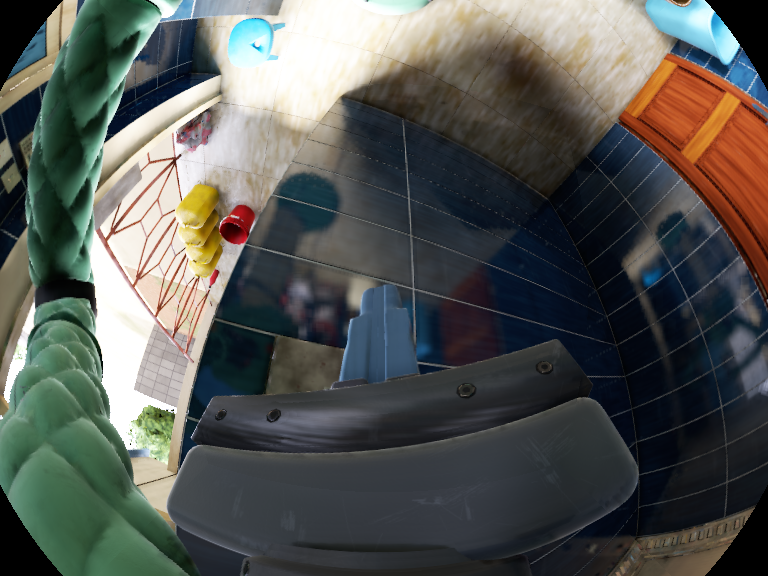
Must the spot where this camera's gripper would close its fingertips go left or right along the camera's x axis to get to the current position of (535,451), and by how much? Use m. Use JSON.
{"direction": "right", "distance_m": 0.029}

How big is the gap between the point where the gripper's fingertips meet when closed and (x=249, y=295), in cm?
43.8

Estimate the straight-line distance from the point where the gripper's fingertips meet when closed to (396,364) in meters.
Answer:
0.07

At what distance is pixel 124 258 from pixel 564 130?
6313mm

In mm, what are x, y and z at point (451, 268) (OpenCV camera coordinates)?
(208, -60, 781)

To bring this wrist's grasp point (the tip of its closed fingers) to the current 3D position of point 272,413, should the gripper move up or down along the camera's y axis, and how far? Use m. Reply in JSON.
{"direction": "down", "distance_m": 0.027}

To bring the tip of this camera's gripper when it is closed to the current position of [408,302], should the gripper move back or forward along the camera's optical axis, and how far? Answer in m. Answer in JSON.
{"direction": "forward", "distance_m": 0.492}

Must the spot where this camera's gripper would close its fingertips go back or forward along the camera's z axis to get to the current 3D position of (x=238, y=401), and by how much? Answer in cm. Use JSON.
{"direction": "back", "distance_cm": 8.6}

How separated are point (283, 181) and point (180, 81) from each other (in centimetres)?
138.5

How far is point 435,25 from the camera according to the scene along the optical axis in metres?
0.92

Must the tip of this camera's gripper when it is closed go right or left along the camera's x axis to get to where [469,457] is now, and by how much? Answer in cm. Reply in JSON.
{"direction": "right", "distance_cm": 1.7}

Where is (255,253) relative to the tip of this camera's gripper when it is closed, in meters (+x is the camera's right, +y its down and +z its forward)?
(-0.296, -0.087, 0.394)

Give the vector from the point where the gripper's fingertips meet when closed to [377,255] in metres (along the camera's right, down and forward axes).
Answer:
(-0.017, -0.094, 0.536)

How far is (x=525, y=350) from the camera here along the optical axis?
0.06 metres

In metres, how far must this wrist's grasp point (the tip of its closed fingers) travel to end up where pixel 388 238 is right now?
0.61

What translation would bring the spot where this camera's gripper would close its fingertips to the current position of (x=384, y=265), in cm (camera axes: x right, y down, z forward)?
(0.2, -6.6, 52.6)

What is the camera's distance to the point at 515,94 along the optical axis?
1215 mm

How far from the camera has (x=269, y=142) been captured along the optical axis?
1587mm

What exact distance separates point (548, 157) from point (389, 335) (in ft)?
7.17

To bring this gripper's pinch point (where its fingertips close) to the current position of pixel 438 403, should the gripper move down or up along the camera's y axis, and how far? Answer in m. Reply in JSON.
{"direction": "down", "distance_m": 0.019}
